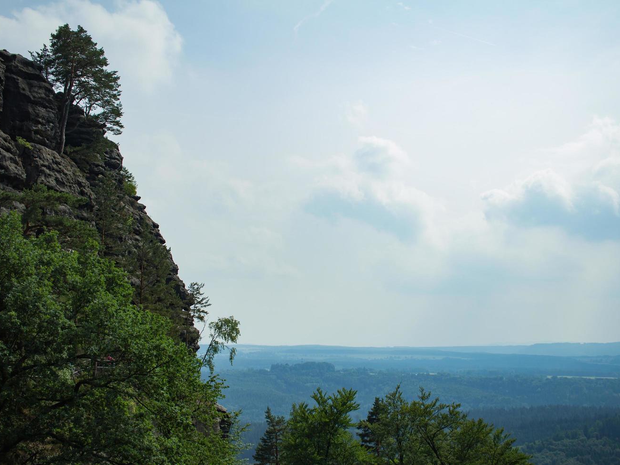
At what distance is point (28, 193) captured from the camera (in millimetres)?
30603

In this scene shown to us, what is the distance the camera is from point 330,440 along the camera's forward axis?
3802cm

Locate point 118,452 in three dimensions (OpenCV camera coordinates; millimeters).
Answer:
(-8061, 9243, 18786)

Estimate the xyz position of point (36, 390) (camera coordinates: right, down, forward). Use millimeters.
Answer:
(-12113, 6990, 19820)

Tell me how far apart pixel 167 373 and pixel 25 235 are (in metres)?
16.3

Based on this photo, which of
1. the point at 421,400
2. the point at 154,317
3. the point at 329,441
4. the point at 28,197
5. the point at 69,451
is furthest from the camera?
the point at 421,400

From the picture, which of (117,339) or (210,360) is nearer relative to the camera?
(117,339)

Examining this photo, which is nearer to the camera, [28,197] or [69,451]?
[69,451]

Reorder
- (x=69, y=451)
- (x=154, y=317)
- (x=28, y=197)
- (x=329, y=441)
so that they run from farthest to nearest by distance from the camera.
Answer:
(x=329, y=441), (x=28, y=197), (x=154, y=317), (x=69, y=451)

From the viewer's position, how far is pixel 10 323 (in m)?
18.3

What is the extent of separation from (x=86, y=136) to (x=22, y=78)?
9964 millimetres

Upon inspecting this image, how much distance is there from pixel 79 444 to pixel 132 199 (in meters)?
44.1

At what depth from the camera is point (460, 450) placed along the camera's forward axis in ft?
132

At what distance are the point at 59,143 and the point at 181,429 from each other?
126 ft

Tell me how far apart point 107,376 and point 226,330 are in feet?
87.1

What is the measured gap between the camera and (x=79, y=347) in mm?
20548

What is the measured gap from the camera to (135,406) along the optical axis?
24261 mm

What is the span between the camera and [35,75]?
152ft

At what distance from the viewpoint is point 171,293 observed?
4854cm

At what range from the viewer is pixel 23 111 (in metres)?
44.1

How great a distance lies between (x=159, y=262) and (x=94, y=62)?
23.9m

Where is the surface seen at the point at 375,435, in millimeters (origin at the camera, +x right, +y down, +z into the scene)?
(6871, 21378, 46874)

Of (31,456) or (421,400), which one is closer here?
(31,456)
